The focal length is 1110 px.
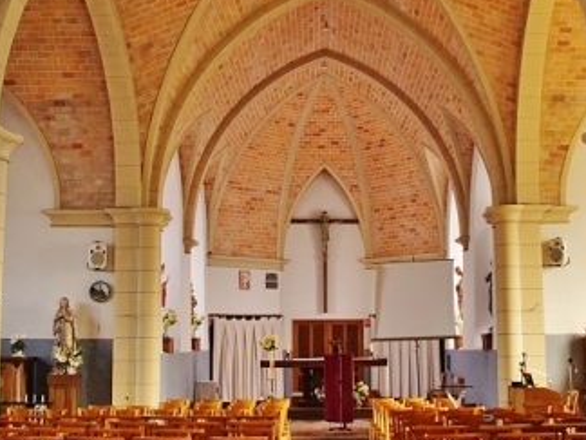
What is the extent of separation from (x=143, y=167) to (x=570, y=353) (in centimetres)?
660

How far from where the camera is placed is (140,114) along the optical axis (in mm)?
15493

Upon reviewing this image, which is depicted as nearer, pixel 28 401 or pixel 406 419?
pixel 406 419

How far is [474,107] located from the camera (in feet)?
50.6

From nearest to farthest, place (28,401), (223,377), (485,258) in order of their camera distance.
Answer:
(28,401) < (485,258) < (223,377)

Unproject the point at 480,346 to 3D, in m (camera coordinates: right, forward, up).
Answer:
(3.27, 19.53, -2.20)

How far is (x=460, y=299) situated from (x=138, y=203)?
8.61m

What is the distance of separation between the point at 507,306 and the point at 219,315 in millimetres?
9679

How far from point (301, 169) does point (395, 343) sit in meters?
4.44

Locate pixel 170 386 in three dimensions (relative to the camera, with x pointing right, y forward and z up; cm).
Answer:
(-199, 1843, -271)

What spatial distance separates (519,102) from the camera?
14842 mm

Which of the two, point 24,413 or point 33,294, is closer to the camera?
point 24,413

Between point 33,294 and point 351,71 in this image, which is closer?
point 33,294

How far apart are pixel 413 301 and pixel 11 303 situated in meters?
8.73

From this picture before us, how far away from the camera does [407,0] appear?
15.4 m

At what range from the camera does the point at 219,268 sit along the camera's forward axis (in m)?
24.1

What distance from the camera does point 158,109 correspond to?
1547 centimetres

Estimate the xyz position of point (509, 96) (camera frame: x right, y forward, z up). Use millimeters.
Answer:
(2951, 15058, 1677)

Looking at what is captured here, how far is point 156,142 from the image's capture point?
1571 cm

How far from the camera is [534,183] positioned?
50.5 feet

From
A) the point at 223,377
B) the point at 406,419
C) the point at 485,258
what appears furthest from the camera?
the point at 223,377

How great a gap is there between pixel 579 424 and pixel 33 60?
29.4 feet

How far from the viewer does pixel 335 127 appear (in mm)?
24017
